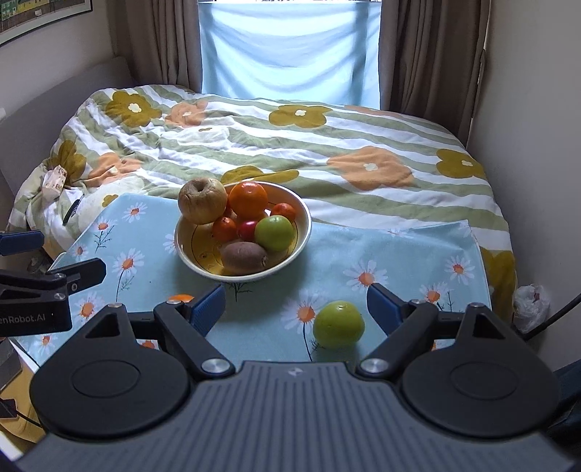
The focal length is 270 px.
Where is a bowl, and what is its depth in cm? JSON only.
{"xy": [198, 249], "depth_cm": 38.3}
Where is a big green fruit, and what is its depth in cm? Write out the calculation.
Location: (337, 326)
Edge pixels: (313, 333), (362, 316)
Size in the image = √((362 − 313)² + (333 − 316)²) = 52 px
Actual size ≈ 5.4 cm
Depth = focal length × actual size / size in the image = 270 × 5.4 / 52 = 28.0 cm
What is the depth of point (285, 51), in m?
1.357
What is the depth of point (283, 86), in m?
1.503
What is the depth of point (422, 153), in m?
0.949
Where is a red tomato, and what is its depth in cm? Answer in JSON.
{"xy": [224, 231], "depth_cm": 38.1}
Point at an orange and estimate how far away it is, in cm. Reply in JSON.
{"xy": [249, 199], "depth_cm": 40.0}
